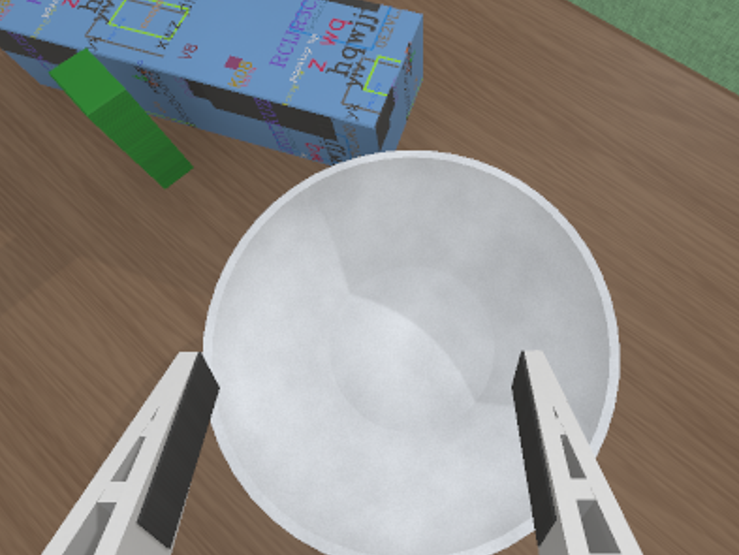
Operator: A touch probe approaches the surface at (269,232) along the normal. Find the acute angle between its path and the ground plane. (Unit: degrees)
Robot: 33
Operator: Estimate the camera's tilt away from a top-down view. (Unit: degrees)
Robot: 18
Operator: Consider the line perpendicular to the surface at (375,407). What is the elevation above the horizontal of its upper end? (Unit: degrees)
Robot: 90
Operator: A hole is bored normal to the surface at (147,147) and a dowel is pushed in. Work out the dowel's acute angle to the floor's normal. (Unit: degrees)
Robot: 90
